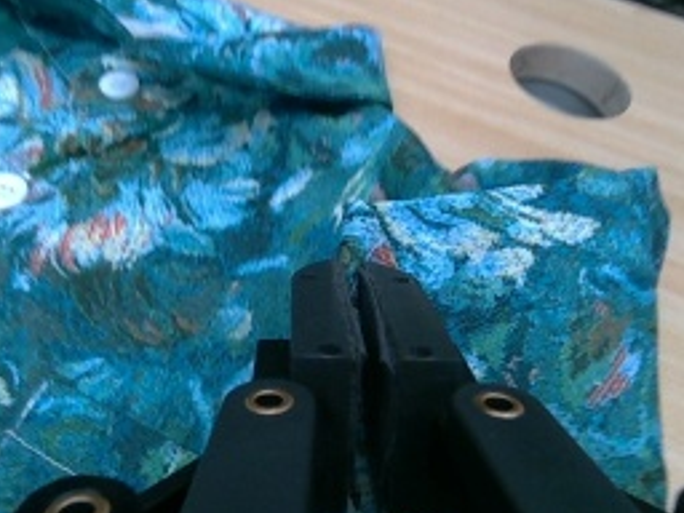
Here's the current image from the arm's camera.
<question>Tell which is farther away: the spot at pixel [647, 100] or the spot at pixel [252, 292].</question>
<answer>The spot at pixel [647, 100]</answer>
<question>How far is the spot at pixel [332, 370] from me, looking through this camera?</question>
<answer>Around 3.0 inches</answer>
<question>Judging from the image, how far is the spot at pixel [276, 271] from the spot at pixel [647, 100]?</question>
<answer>Around 7.0 inches</answer>
